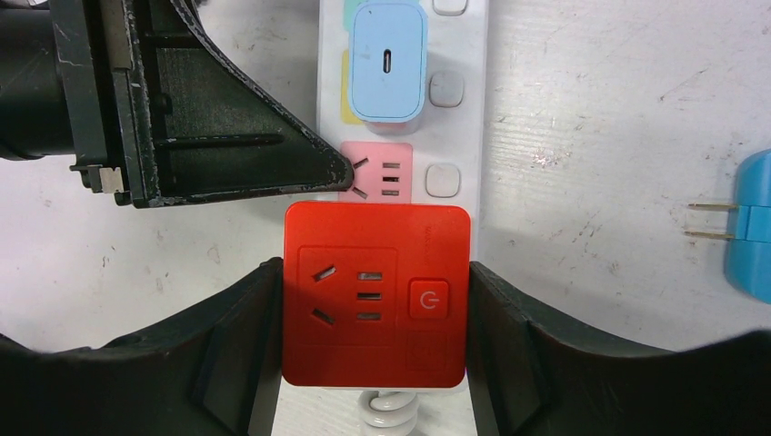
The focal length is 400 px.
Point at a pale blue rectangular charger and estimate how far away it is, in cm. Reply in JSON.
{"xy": [389, 23], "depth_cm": 14.6}
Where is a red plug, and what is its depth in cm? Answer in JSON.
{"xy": [375, 256], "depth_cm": 12.3}
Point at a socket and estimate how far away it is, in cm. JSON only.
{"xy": [381, 159], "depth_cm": 19.2}
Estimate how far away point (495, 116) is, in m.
0.206
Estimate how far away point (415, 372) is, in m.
0.124
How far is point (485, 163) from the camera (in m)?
0.209
